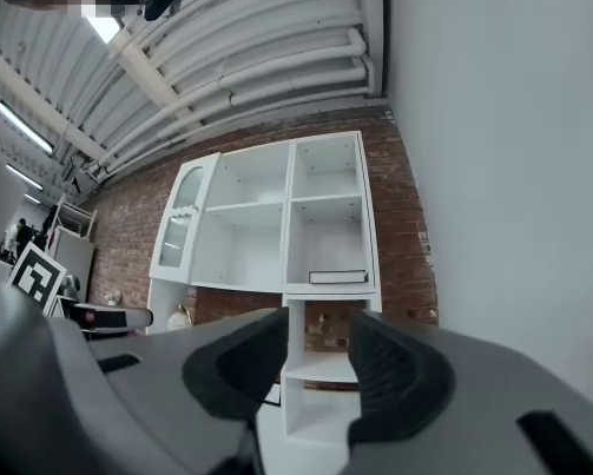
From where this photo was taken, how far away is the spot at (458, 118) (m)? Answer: Roughly 0.377 m from the viewpoint.
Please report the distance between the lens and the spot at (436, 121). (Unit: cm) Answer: The spot at (436, 121) sits about 50.8 cm away.
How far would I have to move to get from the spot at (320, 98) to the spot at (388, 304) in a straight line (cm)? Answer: My estimate is 138.4 cm.
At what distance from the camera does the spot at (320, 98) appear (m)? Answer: The camera is 1.064 m from the spot at (320, 98).
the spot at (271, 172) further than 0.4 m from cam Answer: Yes.
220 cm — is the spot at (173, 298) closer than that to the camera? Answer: Yes.
